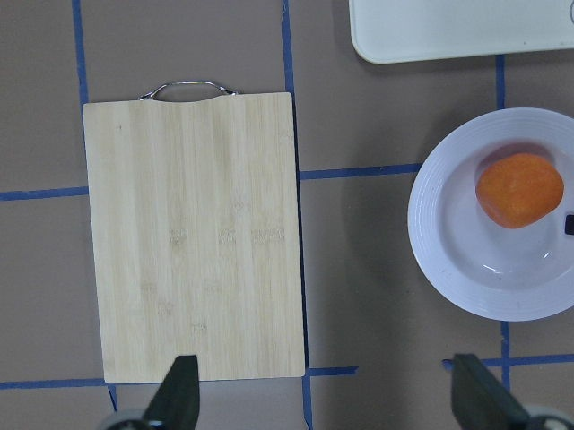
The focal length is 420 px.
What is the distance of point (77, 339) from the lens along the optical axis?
50.8cm

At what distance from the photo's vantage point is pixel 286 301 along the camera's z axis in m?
0.490

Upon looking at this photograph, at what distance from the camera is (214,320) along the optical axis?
1.618 ft

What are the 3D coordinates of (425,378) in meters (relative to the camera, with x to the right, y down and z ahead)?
(0.164, 0.195, 0.501)

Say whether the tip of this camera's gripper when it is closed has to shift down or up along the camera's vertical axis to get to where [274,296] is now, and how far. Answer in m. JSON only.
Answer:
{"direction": "down", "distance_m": 0.036}

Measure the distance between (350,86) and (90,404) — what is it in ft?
1.634

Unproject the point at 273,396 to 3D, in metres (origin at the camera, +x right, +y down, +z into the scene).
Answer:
(-0.019, 0.219, 0.507)

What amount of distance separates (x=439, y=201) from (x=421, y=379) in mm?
218

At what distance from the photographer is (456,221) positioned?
0.475 metres

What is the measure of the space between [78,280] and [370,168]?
37.4cm

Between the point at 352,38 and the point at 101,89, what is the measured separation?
29.2 centimetres

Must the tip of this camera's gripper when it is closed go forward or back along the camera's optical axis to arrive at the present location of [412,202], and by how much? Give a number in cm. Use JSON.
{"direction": "forward", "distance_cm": 29.3}

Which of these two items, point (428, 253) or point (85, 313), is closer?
point (428, 253)

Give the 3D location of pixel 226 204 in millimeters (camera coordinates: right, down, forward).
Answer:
(-73, -14, 482)

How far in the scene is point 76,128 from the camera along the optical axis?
486 millimetres

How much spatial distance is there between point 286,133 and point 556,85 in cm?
31.5

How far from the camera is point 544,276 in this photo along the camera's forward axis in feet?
1.561

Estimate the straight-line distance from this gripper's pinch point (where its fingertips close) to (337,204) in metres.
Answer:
0.338

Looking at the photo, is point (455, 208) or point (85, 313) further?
point (85, 313)

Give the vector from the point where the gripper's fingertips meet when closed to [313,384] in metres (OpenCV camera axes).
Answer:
(0.017, 0.147, 0.345)

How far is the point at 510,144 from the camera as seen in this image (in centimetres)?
45.2

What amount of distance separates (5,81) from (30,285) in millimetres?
244

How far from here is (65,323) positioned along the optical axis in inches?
19.94

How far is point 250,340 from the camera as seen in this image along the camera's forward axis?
49.4 cm

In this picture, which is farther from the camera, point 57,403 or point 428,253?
point 57,403
